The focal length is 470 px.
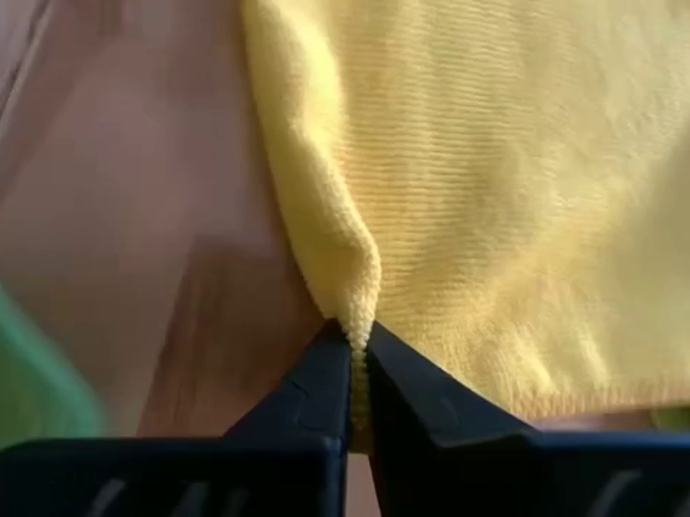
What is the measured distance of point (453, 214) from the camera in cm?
12.5

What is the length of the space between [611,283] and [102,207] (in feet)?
0.47

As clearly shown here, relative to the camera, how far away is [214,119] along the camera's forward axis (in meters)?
0.11

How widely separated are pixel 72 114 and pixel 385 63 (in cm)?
7.8

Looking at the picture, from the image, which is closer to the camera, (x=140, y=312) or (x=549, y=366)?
(x=140, y=312)

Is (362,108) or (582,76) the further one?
(582,76)

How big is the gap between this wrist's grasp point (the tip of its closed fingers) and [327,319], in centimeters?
0.8

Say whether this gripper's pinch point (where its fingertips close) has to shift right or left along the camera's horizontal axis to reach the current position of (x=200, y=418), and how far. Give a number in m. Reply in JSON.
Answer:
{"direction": "left", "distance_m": 0.034}

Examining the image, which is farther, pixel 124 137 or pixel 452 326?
pixel 452 326

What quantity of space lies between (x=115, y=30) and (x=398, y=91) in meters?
0.07

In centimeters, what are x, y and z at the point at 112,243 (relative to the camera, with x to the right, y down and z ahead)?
(-5.0, -0.3, 9.7)

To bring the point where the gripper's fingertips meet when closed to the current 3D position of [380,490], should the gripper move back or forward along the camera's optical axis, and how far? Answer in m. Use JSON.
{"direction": "back", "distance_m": 0.025}

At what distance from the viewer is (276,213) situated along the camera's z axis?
112 mm

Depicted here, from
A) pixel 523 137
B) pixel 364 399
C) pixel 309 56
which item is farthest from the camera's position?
pixel 523 137

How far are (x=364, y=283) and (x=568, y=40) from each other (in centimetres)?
10.7

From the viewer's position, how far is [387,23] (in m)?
0.13

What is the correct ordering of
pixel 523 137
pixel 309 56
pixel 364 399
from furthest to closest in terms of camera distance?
1. pixel 523 137
2. pixel 309 56
3. pixel 364 399

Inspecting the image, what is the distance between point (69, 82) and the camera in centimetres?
9.7

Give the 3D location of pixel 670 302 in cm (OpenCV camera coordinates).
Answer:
(10.2, 1.4, 15.4)

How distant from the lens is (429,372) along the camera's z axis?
78 millimetres

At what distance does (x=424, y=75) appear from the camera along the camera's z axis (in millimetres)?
128

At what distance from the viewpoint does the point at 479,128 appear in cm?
13.2

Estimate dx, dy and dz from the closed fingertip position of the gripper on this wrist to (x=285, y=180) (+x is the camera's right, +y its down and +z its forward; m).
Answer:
(-0.016, -0.038, 0.002)

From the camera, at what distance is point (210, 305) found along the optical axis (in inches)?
4.09

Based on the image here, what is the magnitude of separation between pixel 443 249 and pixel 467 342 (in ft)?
0.08

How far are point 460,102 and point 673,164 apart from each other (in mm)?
83

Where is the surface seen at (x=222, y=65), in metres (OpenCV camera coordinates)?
(-0.030, -0.046, 0.110)
